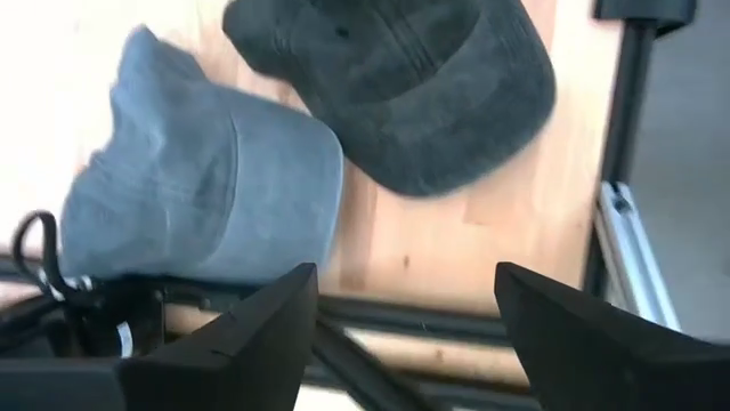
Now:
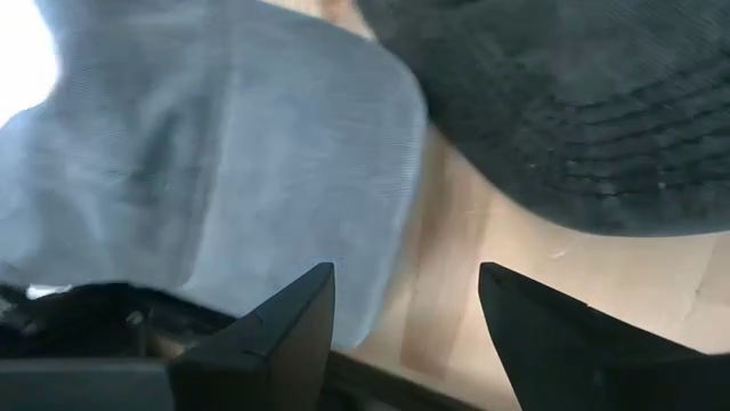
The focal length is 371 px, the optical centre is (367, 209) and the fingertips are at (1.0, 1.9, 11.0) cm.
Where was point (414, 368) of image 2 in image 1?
[347, 289]
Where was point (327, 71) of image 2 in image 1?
[290, 134]
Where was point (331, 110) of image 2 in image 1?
[295, 154]
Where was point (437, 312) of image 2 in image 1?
[357, 254]
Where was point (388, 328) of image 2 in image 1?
[331, 269]
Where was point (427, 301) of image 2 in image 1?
[351, 249]
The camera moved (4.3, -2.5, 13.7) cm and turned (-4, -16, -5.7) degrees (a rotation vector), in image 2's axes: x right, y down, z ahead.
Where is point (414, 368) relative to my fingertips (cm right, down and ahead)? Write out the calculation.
In image 1: (347, 289)
Lens distortion: small
Corrected for the turn = (347, 289) rotated by (4, 16, 5.7) degrees = (445, 266)
Parallax in y = 266 - 368 = -102 px
Pixels from centre = 266 - 209 = 57 px
Depth = (focal length · move down - pixels from centre · move ahead) / parallax = (371 · (-2.5) - 57 · 13.7) / (-102) = (-927.5 - 780.9) / (-102) = -1708.4 / (-102) = 16.7 cm
Right of the camera = (x - centre x) · depth / focal length = (414 - 367) · 16.7 / 371 = 2.1 cm
Down from the camera = (y - centre y) · depth / focal length = (368 - 209) · 16.7 / 371 = 7.2 cm
Offset = (right, down, depth) - fingertips = (2.1, 7.2, 16.7) - (1.0, 1.9, 11.0) = (1.1, 5.3, 5.7) cm
Between the fingers? no
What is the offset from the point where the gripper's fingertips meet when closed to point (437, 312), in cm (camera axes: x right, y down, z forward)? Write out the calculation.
In image 1: (357, 254)
Lens distortion: small
Corrected for the turn = (357, 254) rotated by (4, 16, 5.7) degrees = (459, 233)
Parallax in y = 233 - 312 = -79 px
Pixels from centre = 233 - 209 = 24 px
Depth = (focal length · move down - pixels from centre · move ahead) / parallax = (371 · (-2.5) - 24 · 13.7) / (-79) = (-927.5 - 328.8) / (-79) = -1256.3 / (-79) = 15.9 cm
Right of the camera = (x - centre x) · depth / focal length = (437 - 367) · 15.9 / 371 = 3.0 cm
Down from the camera = (y - centre y) · depth / focal length = (312 - 209) · 15.9 / 371 = 4.4 cm
Offset = (right, down, depth) - fingertips = (3.0, 4.4, 15.9) - (1.0, 1.9, 11.0) = (2.0, 2.5, 4.9) cm
Between the fingers? no
